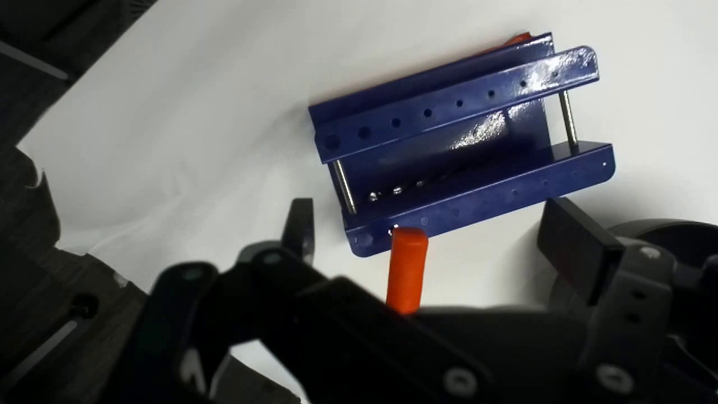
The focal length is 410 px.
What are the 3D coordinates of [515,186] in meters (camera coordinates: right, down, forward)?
(0.105, -0.012, 0.279)

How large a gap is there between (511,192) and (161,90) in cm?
26.4

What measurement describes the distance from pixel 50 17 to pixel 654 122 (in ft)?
4.21

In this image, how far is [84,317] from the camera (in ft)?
3.97

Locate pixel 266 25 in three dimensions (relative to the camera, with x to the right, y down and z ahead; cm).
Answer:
(-7.1, -13.4, 30.9)

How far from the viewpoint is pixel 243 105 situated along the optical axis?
31.4 cm

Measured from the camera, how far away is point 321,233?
1.107 feet

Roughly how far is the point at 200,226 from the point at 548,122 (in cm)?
29.2

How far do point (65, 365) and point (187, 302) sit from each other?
1.50 meters

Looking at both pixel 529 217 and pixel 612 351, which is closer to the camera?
pixel 612 351

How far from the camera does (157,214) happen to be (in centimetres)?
31.5

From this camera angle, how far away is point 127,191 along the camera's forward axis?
0.31 metres

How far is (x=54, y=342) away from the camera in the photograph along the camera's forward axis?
3.953 ft

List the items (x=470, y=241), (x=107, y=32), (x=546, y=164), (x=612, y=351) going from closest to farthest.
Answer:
(x=612, y=351) < (x=546, y=164) < (x=470, y=241) < (x=107, y=32)

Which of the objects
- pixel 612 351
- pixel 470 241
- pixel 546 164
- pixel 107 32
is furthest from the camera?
pixel 107 32

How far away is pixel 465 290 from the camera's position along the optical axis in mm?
378

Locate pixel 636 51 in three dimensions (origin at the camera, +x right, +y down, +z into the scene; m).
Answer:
(0.230, -0.127, 0.344)

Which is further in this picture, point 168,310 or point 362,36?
point 362,36

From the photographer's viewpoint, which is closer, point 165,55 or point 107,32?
point 165,55

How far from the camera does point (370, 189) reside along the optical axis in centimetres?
32.0

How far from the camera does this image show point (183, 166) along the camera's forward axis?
1.027ft

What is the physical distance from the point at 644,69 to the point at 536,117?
11.2cm

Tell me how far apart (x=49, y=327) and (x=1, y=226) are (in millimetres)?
320
